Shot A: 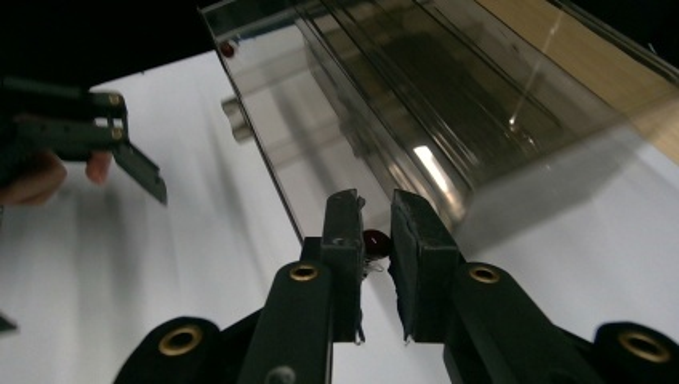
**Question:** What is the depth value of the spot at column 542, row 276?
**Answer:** About 22.8 centimetres from the camera.

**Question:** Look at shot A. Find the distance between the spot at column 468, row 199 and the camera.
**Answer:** Looks like 15.7 centimetres.

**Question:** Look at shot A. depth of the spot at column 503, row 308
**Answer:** Roughly 6.3 centimetres.

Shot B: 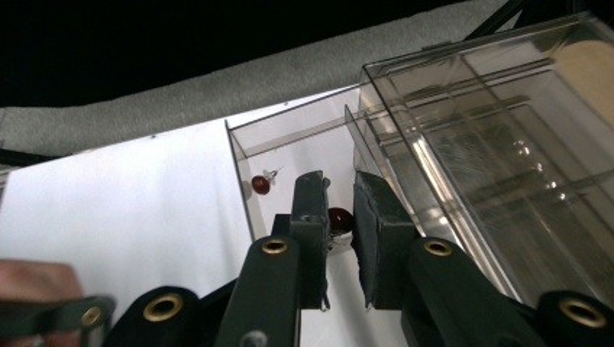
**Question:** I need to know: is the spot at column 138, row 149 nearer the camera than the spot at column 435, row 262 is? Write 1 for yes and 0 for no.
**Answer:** 0

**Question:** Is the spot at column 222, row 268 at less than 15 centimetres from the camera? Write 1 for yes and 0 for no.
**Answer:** 0

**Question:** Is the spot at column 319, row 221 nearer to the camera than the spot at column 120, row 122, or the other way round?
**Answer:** I'd say the spot at column 319, row 221.

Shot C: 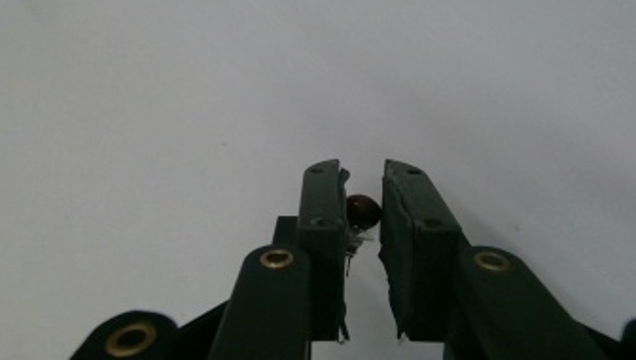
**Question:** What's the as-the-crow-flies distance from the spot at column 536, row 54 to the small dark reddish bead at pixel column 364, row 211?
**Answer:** It's about 11.3 centimetres.

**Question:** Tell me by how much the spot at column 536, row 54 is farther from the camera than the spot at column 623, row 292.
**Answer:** 3.5 centimetres behind.

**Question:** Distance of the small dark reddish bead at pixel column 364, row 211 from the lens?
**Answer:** About 10.7 centimetres.

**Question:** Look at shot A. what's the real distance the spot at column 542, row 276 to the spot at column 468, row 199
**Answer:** Somewhere around 11.5 centimetres.

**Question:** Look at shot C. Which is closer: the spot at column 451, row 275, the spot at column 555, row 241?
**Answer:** The spot at column 451, row 275 is nearer.

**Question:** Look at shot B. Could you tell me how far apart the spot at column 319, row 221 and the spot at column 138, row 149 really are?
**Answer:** Just about 26.0 centimetres.

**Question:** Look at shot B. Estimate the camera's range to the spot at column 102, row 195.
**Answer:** Somewhere near 26.5 centimetres.

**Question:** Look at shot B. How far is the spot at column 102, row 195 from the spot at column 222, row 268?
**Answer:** Best guess: 12.8 centimetres.

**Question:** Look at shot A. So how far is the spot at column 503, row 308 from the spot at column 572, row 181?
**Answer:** Best guess: 18.8 centimetres.

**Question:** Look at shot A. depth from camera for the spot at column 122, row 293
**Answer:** Looks like 25.1 centimetres.

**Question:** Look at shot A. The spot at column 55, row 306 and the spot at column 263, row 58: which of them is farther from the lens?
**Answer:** The spot at column 263, row 58 is the farther one.

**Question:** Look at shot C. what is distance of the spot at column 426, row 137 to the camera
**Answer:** Estimated at 15.4 centimetres.

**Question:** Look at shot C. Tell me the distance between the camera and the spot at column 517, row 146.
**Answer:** I'd estimate 15.0 centimetres.

